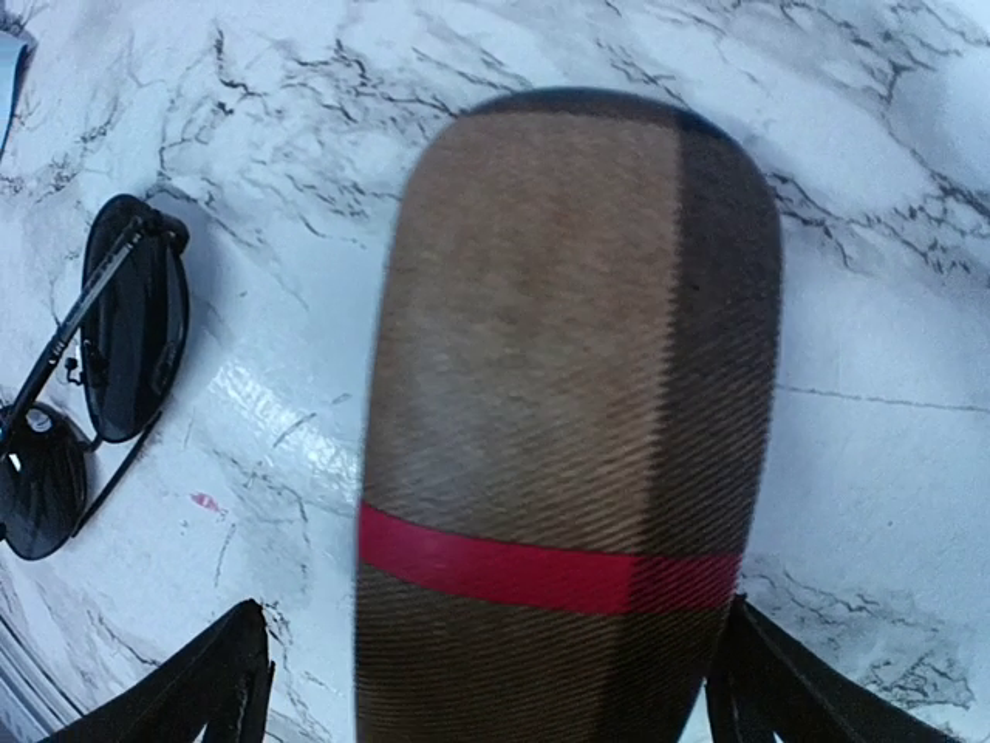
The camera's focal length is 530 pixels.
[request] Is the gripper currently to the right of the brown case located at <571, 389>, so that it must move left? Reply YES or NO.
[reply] NO
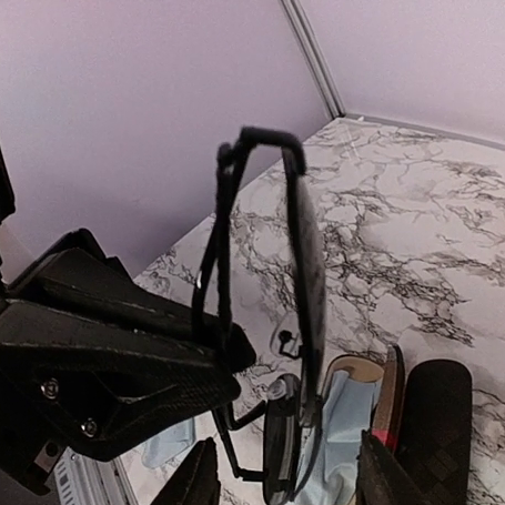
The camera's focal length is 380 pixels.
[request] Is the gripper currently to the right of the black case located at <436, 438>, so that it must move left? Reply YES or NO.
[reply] NO
